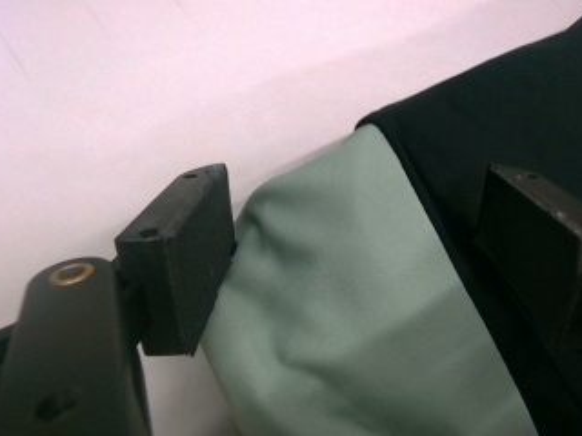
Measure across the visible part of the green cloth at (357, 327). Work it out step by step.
Actual size ≈ 7.0 cm
Endpoints: (225, 396), (456, 276)
Size in pixels = √((456 − 225)² + (396 − 276)²) = 260 px
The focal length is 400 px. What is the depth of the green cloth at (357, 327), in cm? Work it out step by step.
Depth = focal length × actual size ÷ size in pixels = 400 × 7.0 ÷ 260 = 10.8 cm
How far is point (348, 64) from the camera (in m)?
0.164
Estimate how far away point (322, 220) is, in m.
0.115
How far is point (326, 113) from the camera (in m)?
0.152
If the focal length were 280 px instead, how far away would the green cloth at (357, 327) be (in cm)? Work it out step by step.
Depth = focal length × actual size ÷ size in pixels = 280 × 7.0 ÷ 260 = 7.5 cm
